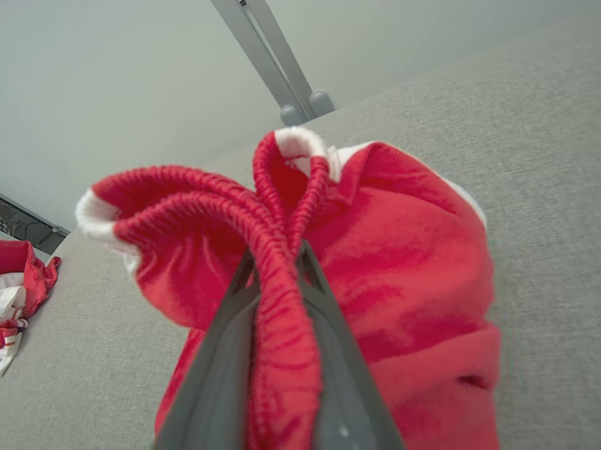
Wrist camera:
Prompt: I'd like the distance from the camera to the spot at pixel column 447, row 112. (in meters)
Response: It's about 0.257 m away.

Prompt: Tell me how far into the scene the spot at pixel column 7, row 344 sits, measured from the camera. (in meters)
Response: Maybe 0.353 m.

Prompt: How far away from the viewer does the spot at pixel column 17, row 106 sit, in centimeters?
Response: Its depth is about 64.4 cm.

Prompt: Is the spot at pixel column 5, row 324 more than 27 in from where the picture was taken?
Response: no

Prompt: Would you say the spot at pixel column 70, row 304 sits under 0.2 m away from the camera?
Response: no

